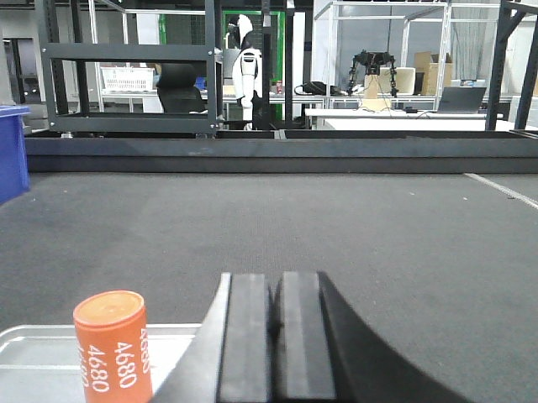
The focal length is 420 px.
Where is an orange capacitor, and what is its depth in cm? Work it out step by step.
Location: (111, 318)
Opposite edges: (79, 350), (147, 345)
Size in the image = sqrt((147 - 79)^2 + (350 - 345)^2) = 68 px
True size ≈ 4.4 cm
Distance = focal length * true size / size in the image = 420 * 4.4 / 68 = 27.2 cm
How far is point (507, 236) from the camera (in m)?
0.60
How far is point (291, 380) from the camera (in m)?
0.07
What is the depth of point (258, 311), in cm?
9.2
